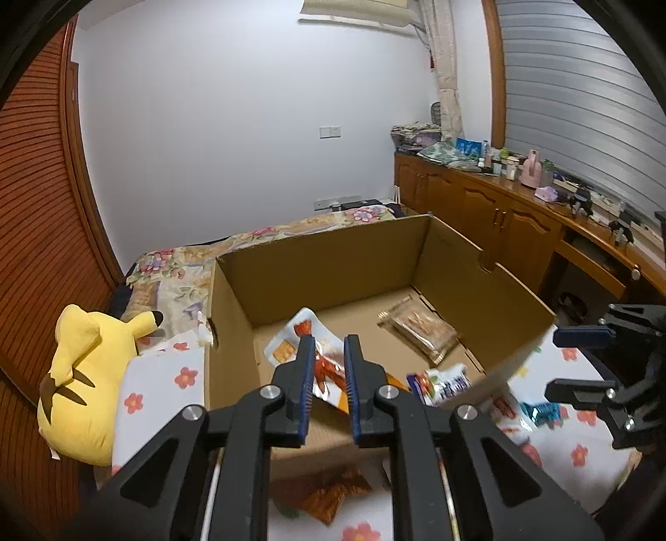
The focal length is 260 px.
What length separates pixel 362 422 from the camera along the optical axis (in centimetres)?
6.8

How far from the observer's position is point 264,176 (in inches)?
71.06

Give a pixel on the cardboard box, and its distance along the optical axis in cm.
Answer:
(333, 258), 33.9 cm

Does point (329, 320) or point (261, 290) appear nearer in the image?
point (261, 290)

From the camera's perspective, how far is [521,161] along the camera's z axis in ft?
3.990

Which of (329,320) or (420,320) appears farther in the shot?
(329,320)

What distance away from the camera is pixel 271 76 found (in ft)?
4.540

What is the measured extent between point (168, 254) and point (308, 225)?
2.389 ft

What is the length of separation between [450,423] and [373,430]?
0.080 ft

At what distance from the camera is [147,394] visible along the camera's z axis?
0.836 ft

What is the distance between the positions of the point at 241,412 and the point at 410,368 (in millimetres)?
265

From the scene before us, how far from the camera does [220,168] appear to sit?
1.645 metres

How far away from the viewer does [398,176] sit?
6.919 ft

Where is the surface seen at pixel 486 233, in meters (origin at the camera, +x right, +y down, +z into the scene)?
(0.955, -0.262, 1.354)

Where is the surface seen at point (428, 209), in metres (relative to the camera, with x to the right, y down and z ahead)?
(0.761, -0.522, 1.867)

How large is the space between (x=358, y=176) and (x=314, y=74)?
95.5 cm

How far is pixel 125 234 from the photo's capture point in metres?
1.568

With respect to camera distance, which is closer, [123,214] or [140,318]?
[140,318]
